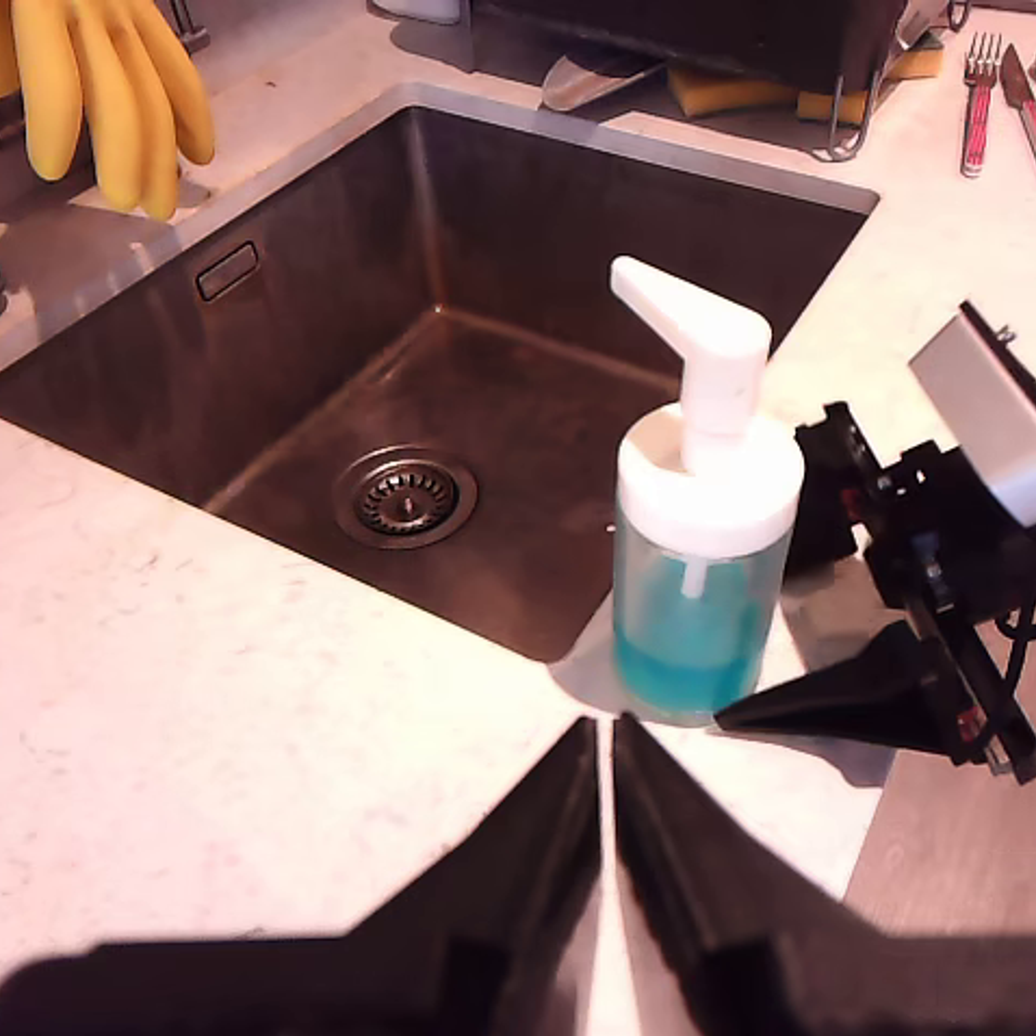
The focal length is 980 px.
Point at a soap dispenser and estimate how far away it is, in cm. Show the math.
Pixel: (709, 467)
Opposite edges: (617, 490), (799, 488)
Size in pixels = √((799 - 617)² + (490 - 488)²) = 182 px
Physical size ≈ 5.7 cm
Depth = focal length × physical size / size in pixels = 980 × 5.7 / 182 = 30.7 cm
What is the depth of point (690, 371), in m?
0.285
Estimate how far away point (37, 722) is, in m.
0.378
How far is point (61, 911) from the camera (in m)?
0.327
